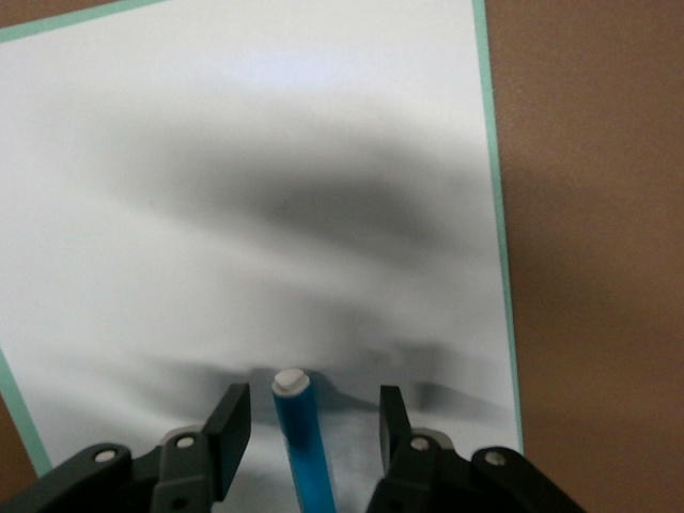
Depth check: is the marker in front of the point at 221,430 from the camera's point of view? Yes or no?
No.

